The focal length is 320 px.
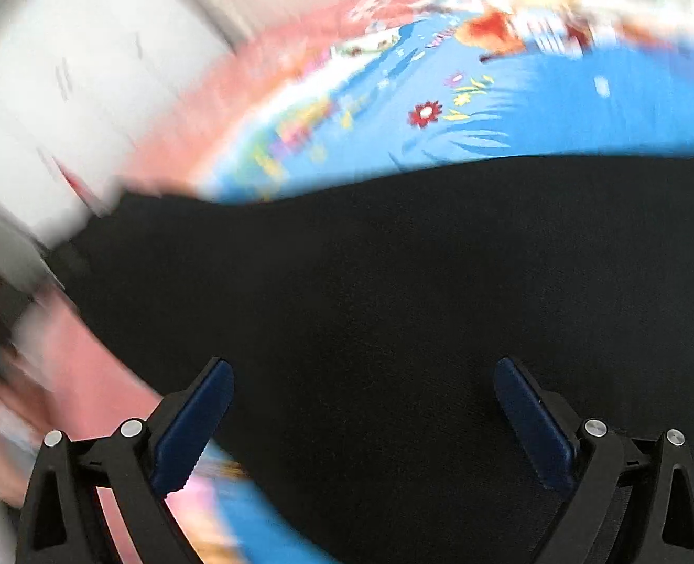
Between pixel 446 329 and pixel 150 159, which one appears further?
pixel 150 159

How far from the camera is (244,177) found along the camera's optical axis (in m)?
0.400

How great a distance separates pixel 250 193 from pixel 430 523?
0.364 meters

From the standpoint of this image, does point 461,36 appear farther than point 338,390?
Yes

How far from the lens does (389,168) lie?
0.235 metres

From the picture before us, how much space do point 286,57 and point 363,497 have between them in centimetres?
88.4

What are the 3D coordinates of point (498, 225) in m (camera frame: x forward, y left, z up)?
(0.152, -0.078, 0.029)

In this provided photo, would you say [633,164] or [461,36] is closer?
[633,164]

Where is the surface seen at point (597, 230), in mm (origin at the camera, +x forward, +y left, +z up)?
(119, -120, 24)

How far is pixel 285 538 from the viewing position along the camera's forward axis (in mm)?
145

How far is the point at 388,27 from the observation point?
43.1 cm

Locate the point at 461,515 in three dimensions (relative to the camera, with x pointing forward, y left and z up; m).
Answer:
(0.098, -0.044, -0.094)

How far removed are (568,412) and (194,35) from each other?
7.186ft

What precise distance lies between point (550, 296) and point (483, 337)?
0.117 ft

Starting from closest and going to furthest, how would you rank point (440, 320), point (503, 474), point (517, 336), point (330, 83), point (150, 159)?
point (503, 474) → point (517, 336) → point (440, 320) → point (330, 83) → point (150, 159)

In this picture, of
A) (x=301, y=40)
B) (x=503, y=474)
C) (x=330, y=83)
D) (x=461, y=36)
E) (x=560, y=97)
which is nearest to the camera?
(x=503, y=474)

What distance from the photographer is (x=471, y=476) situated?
0.105 meters

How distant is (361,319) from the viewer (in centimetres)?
16.9

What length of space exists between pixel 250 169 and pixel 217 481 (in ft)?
1.192

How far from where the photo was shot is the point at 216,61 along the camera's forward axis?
1482 millimetres

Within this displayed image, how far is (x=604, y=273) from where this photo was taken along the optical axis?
0.363 ft

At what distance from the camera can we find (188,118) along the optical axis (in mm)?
921

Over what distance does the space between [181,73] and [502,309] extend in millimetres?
2048
